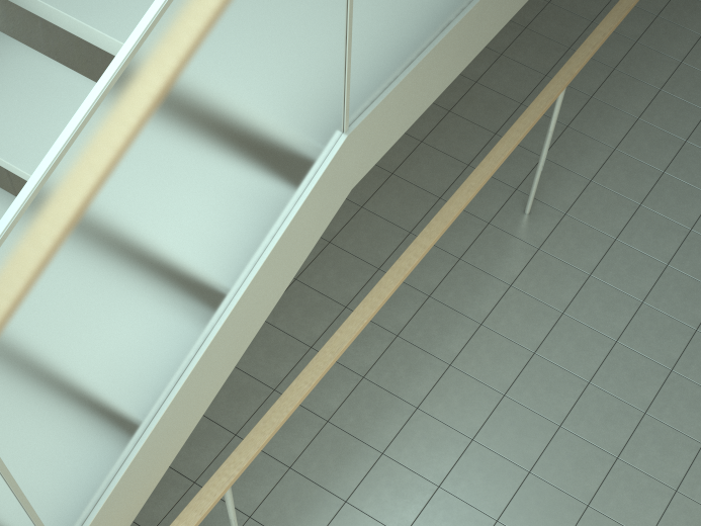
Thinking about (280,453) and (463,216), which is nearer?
(280,453)

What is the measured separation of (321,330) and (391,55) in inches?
70.8

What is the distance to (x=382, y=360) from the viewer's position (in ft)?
14.8

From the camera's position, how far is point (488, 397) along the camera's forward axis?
4.38 meters

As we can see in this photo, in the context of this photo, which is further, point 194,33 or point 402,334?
point 402,334

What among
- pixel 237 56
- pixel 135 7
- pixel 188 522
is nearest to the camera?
pixel 237 56

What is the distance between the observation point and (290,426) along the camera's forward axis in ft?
13.8

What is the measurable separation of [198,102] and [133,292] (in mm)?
484

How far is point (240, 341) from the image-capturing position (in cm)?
296

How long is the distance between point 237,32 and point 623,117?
158 inches

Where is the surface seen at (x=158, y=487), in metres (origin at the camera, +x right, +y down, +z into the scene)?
(-0.91, 1.01, 3.95)

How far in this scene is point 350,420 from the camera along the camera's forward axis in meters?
4.25

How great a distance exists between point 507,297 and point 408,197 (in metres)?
0.87

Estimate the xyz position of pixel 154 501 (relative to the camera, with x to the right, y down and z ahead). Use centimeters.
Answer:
(-92, 106, 390)

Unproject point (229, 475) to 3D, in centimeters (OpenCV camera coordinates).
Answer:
(-44, 74, 305)

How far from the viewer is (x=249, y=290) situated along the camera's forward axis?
2.87m

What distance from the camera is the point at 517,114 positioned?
5800 millimetres

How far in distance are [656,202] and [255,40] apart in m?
3.56

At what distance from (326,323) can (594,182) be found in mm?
1893

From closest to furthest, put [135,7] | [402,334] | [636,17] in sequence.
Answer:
[135,7] → [402,334] → [636,17]

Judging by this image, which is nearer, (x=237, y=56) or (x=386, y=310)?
(x=237, y=56)

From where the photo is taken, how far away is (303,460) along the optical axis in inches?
161

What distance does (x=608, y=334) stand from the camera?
15.3 ft
